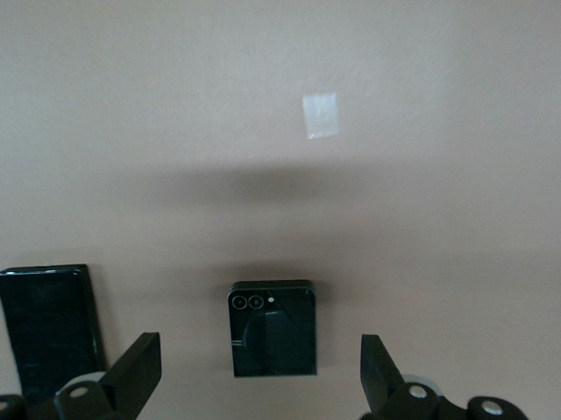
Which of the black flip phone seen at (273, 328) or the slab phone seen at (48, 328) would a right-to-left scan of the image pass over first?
The black flip phone
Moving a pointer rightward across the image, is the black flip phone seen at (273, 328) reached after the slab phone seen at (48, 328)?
Yes
